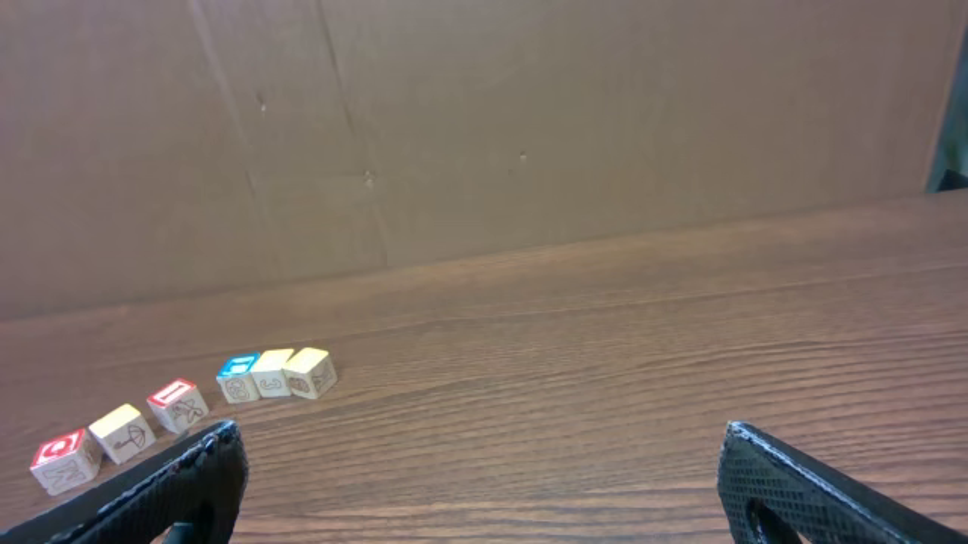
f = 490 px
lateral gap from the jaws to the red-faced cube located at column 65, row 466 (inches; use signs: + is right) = -12.4
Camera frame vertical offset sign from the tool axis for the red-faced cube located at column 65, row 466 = down
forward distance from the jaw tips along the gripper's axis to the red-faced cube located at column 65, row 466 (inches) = 7.8
